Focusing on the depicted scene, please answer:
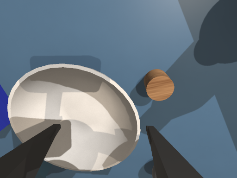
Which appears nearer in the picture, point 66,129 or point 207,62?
point 207,62

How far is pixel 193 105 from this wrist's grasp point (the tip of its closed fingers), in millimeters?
113

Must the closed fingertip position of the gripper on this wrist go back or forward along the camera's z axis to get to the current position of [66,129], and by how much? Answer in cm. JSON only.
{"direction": "forward", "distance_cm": 3.8}

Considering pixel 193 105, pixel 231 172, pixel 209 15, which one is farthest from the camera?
pixel 231 172

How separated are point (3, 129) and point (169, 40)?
25.9 cm

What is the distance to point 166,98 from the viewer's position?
13.6 centimetres

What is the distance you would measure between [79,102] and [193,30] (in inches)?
5.81

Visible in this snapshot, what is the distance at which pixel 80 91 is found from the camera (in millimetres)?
160

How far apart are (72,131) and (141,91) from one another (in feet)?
0.356

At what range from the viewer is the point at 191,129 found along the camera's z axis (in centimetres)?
18.0

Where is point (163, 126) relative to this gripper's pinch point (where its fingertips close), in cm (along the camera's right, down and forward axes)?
(7.7, 1.0, 3.7)

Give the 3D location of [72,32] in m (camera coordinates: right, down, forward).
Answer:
(-0.048, -0.058, 0.137)

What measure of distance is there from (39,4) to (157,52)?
0.410 ft

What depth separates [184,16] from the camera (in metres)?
0.125

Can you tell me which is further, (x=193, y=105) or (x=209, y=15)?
(x=193, y=105)

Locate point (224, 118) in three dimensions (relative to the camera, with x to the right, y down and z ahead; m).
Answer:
(0.135, 0.037, 0.169)

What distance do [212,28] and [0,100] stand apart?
0.817 feet

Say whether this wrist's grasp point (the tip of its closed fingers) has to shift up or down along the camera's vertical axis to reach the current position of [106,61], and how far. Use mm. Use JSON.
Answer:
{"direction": "up", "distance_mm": 71}

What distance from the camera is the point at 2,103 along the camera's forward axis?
0.542 feet

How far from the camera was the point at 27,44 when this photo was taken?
0.145 m

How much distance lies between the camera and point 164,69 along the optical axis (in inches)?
5.80

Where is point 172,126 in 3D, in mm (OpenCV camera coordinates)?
(73, 51, 180)

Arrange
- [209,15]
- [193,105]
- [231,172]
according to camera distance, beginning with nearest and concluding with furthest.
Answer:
1. [209,15]
2. [193,105]
3. [231,172]

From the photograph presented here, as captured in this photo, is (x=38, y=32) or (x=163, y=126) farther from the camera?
(x=163, y=126)

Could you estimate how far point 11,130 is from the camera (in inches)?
7.87

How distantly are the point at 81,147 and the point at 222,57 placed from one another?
19.8cm

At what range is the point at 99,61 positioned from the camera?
0.148m
